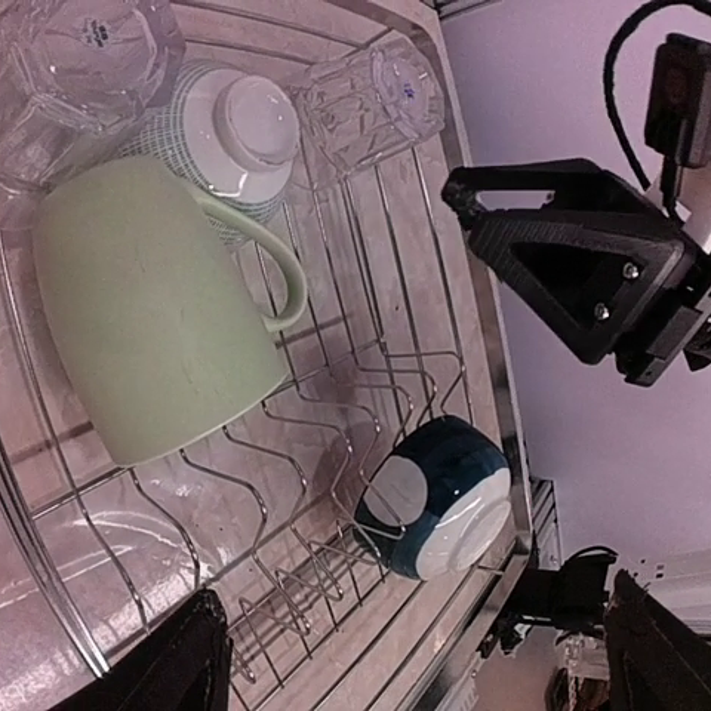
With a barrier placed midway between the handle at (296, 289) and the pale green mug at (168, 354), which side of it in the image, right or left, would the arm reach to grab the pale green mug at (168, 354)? Left.
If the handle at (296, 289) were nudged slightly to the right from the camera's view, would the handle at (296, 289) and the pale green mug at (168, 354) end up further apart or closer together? Further apart.
